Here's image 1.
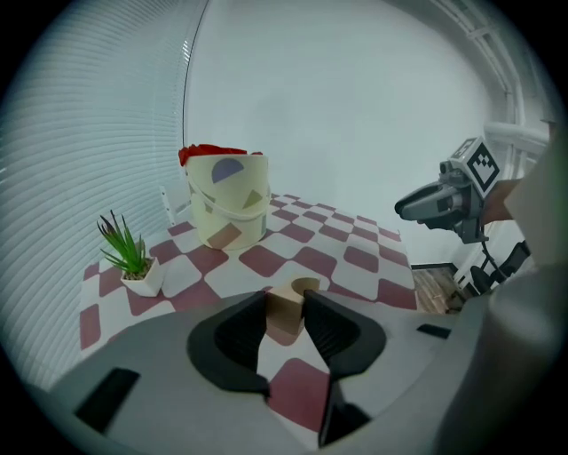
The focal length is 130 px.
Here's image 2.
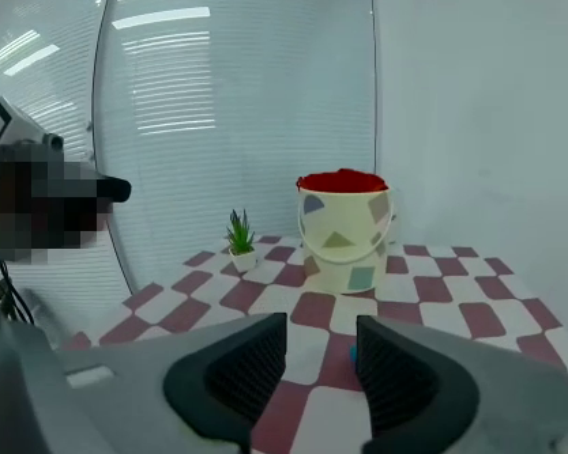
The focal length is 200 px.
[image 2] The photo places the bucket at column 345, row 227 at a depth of 0.316 meters.
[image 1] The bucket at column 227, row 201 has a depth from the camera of 0.222 meters.
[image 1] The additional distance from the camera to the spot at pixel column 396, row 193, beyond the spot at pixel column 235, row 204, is 0.576 meters.
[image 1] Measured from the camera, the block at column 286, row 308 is 0.095 meters away.
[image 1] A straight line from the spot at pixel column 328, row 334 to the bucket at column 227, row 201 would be 0.230 meters long.
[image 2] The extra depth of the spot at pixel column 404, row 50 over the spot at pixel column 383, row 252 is 0.278 meters.
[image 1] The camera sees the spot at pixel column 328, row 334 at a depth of 0.064 meters.
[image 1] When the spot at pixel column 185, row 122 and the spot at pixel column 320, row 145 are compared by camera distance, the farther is the spot at pixel column 320, row 145.
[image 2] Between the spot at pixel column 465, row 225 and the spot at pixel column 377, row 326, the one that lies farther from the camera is the spot at pixel column 465, row 225.
